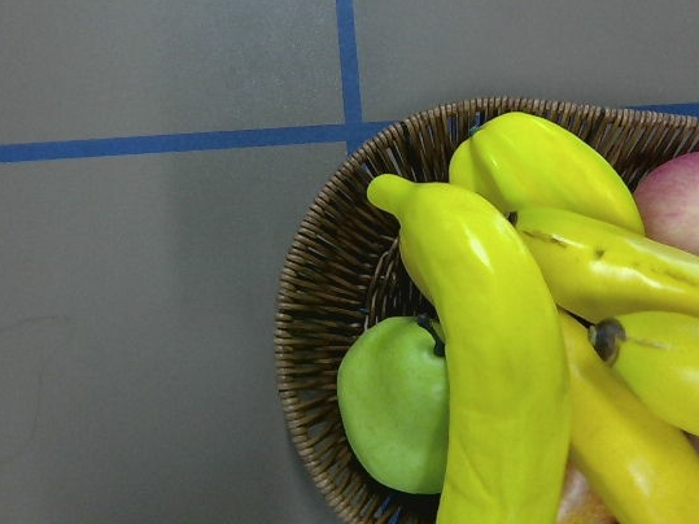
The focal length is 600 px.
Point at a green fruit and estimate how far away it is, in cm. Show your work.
Pixel: (392, 384)
Opposite edges: (392, 317), (392, 488)
Span in pixels = 488 − 317 = 171 px
Physical span ≈ 6.3 cm
Distance = focal length × physical span / span in pixels = 600 × 6.3 / 171 = 22.1 cm
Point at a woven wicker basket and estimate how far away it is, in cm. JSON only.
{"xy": [344, 280], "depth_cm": 28.3}
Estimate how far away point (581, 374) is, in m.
0.198
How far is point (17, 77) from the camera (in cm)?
31.8
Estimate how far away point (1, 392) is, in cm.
28.3
